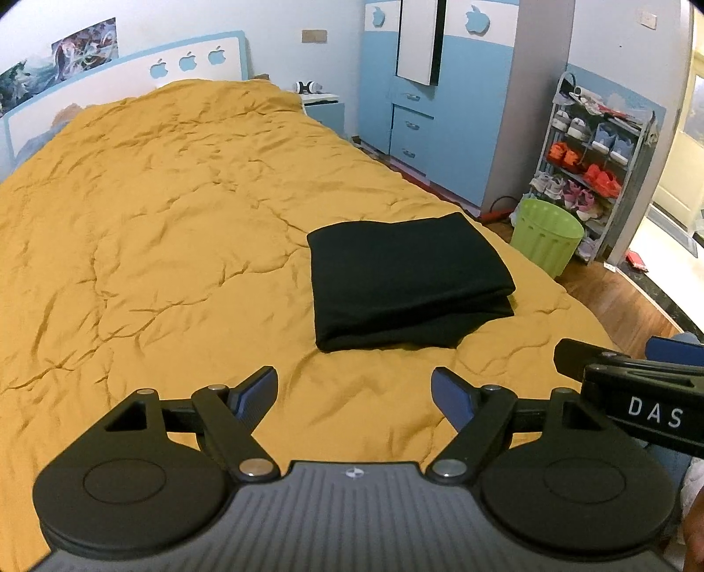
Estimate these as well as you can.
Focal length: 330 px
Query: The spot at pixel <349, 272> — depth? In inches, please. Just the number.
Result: 14.5
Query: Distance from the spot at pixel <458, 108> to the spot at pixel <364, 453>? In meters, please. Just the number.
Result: 1.591
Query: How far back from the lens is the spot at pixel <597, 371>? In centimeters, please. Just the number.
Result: 8.8
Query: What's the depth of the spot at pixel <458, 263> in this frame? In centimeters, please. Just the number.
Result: 37.3
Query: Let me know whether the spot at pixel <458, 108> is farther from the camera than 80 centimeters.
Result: Yes
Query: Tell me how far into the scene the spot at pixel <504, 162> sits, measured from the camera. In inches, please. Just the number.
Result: 54.6
